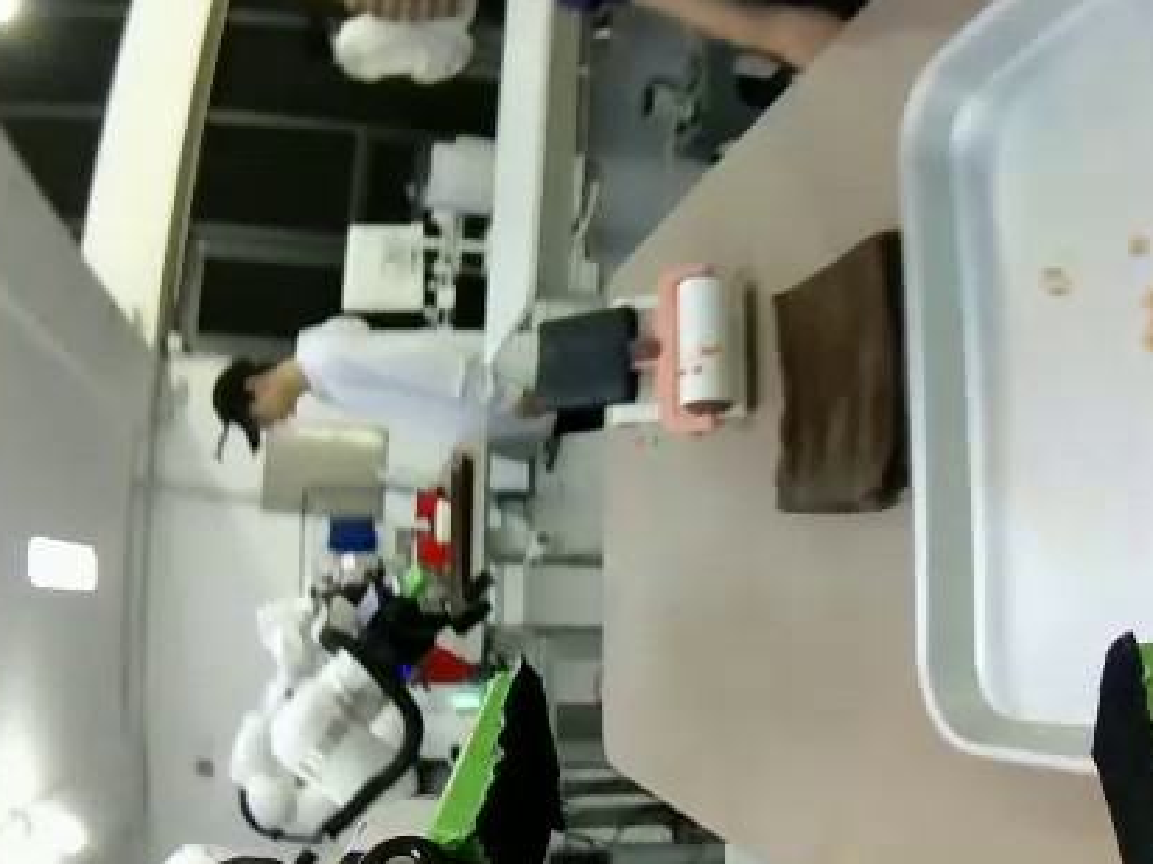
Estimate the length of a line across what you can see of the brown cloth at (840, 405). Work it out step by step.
Actual size: about 16.2 cm
Opposite edges: (838, 262), (842, 513)
Size in pixels = sqrt((842 - 838)^2 + (513 - 262)^2) = 251 px
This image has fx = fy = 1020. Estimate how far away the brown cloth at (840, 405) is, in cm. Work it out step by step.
Depth = focal length * actual size / size in pixels = 1020 * 16.2 / 251 = 65.8 cm
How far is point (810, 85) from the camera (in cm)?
72.7
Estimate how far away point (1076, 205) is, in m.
0.43
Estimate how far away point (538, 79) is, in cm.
215.2
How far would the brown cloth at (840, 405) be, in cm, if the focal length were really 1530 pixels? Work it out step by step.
Depth = focal length * actual size / size in pixels = 1530 * 16.2 / 251 = 98.7 cm
